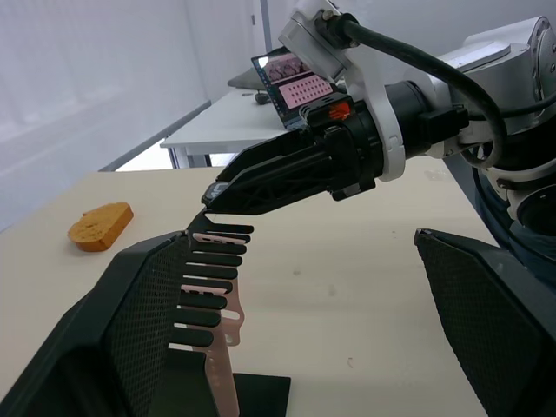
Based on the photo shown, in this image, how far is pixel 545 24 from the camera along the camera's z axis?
0.210 meters

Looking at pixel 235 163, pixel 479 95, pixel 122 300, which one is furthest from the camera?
pixel 235 163

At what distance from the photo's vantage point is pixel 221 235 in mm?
178

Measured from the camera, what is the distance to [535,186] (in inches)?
9.83

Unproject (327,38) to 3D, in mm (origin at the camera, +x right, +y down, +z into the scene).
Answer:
(26, -86, 173)

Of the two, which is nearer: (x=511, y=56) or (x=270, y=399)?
(x=511, y=56)

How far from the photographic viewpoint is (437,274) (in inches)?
3.58

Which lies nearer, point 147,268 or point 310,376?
point 147,268

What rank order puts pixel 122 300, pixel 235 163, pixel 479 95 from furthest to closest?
pixel 235 163
pixel 479 95
pixel 122 300

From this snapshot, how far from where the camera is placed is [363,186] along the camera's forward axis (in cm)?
19.8

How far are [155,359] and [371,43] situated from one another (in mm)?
153

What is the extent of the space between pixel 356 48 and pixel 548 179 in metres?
0.182

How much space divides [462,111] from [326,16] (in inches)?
3.51

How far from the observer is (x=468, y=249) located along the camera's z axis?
0.076 metres

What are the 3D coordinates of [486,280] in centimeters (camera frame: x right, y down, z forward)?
(4.3, 1.5, 6.9)

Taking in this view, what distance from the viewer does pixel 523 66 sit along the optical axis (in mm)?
200

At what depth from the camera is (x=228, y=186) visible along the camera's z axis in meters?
0.192

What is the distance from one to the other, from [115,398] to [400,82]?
20.3 cm

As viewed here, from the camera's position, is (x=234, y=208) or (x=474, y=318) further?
(x=234, y=208)

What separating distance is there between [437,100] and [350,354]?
0.740 ft

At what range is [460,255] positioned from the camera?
0.079m

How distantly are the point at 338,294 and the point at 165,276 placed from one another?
315mm

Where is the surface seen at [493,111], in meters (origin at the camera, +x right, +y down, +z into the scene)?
(0.111, -0.049, 0.172)
